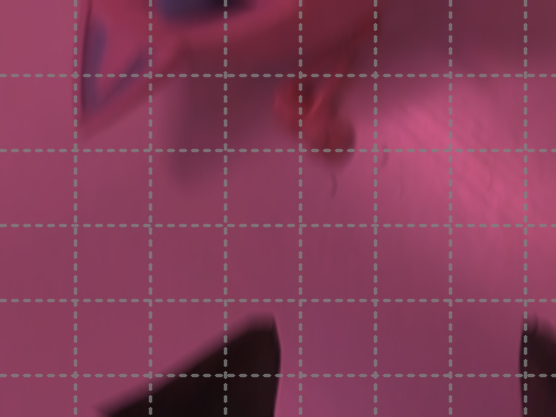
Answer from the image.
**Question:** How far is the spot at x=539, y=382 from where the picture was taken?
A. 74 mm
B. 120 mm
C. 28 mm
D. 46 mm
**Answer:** B

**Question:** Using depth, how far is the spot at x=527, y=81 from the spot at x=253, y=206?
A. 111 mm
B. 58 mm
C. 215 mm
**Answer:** A

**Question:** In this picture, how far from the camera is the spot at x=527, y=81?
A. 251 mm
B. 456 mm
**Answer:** A

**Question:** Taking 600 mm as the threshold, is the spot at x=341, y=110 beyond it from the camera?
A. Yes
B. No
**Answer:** B

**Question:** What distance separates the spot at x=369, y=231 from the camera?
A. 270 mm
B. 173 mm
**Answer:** A

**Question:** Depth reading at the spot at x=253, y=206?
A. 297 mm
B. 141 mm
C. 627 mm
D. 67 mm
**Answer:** A

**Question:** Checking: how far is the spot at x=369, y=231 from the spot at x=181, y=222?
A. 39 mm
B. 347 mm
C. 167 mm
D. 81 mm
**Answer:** D

